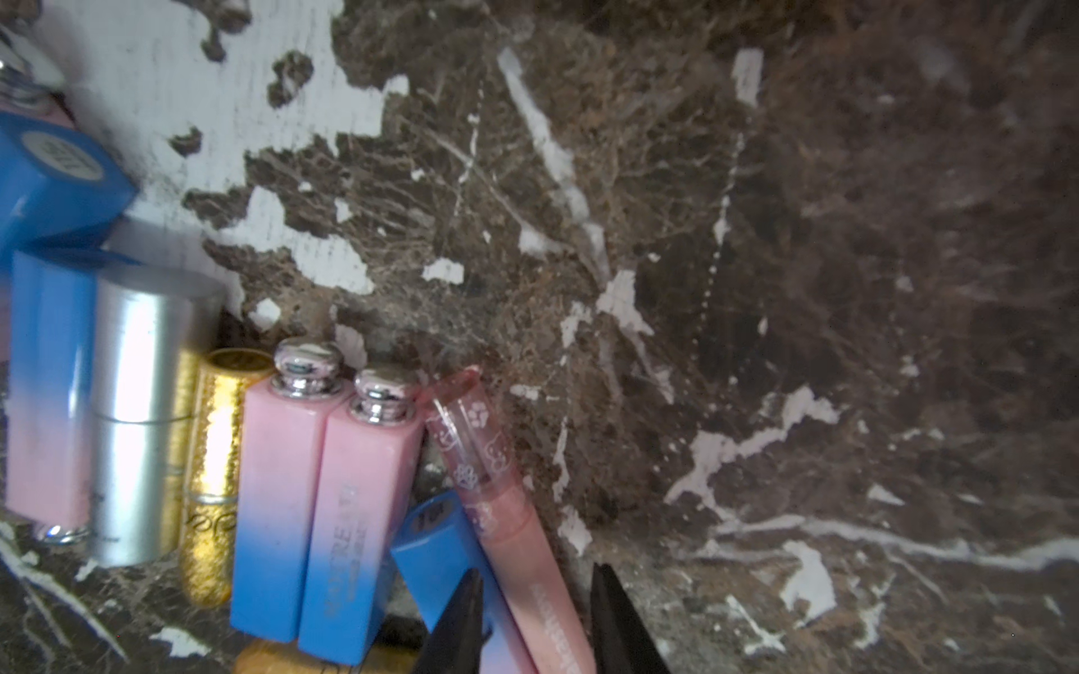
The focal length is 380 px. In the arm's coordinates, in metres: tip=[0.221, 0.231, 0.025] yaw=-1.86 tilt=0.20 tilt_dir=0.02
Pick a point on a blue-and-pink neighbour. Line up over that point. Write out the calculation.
Blue-and-pink neighbour: pixel (431, 549)
Where the gripper would land: (540, 529)
Offset right in the picture ≈ -0.028 m
Offset up in the picture ≈ -0.001 m
Picture right, in the arm's axes = (cos(yaw), sin(yaw)) = (cos(-1.86), sin(-1.86)) = (-0.285, -0.958)
Picture up, in the arm's axes = (-sin(yaw), cos(yaw)) = (0.958, -0.285)
Move = offset right × picture right + offset up × picture up = -0.028 × (-0.285, -0.958) + (-0.001) × (0.958, -0.285) = (0.007, 0.027) m
Target = tip + move = (0.221, 0.231) + (0.007, 0.027) = (0.228, 0.258) m
Distance to move = √(0.007² + 0.027²) = 0.028 m
Lined up to begin with (within 0.02 m)? 0.028 ≥ 0.02, so no
